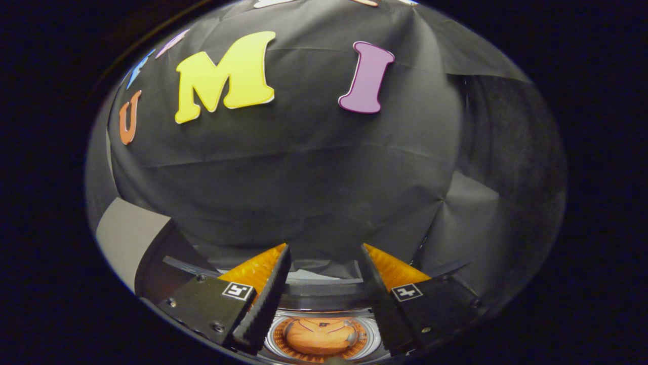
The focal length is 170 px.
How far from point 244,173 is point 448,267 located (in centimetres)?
88.5

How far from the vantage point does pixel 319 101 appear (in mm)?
398

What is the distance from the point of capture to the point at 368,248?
5.37 inches

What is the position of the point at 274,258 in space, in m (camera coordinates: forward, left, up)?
(0.118, 0.043, -0.064)

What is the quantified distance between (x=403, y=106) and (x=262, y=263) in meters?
0.571

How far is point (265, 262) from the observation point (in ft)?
0.354

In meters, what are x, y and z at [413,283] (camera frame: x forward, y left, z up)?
(0.071, -0.049, -0.062)

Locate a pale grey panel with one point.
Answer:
[126, 238]

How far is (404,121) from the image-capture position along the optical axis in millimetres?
457

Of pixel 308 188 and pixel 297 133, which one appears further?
pixel 308 188

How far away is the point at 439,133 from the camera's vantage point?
428 millimetres

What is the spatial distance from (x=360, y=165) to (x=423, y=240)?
1.552 ft

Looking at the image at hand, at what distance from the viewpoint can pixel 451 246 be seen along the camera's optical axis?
1.549 ft

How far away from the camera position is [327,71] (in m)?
0.338

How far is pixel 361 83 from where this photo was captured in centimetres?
37.5

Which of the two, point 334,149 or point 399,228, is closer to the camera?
point 334,149

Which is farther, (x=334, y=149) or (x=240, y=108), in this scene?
(x=334, y=149)

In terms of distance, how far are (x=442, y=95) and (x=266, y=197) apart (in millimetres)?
754
